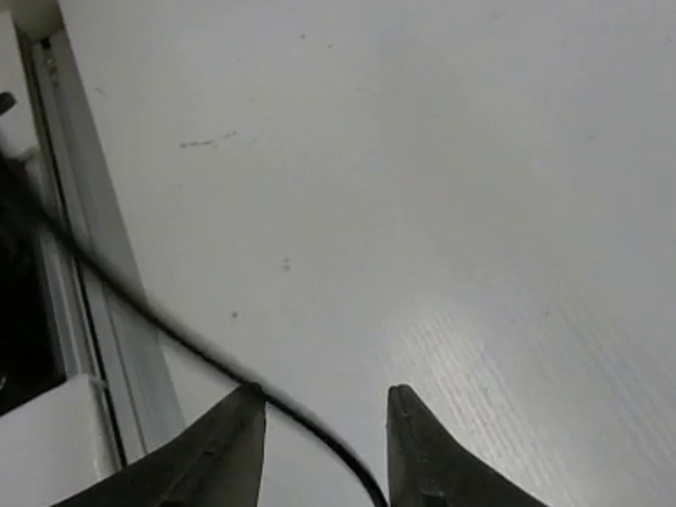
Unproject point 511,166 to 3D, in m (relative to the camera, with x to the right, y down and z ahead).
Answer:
(0.094, -0.047, 0.380)

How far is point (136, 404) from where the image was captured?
367 mm

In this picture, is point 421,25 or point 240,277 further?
point 421,25

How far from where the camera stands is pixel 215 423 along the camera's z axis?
0.375ft

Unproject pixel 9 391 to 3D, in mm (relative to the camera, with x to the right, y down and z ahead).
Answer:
(-186, 78, 388)

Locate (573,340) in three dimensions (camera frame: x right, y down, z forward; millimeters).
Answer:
(108, 40, 314)

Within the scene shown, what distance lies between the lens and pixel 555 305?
32.7 centimetres

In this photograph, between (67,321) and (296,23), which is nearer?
(67,321)

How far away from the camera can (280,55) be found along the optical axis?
49.0cm

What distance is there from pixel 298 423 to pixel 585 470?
0.133 m

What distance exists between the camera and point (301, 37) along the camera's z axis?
1.623ft

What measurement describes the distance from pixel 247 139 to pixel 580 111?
0.204 m

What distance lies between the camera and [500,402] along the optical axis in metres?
0.308

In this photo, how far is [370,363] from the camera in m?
0.338

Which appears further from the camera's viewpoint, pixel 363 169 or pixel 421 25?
pixel 421 25

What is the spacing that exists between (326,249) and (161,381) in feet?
0.377

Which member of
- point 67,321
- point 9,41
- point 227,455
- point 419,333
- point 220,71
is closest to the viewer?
point 227,455

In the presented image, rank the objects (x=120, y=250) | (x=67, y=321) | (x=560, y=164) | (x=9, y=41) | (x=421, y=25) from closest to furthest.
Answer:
(x=560, y=164)
(x=67, y=321)
(x=120, y=250)
(x=421, y=25)
(x=9, y=41)

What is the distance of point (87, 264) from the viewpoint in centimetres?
42.9

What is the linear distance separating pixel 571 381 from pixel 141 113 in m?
0.350

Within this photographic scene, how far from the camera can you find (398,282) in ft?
1.179

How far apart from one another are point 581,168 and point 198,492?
0.325 metres

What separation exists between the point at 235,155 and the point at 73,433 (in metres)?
0.195
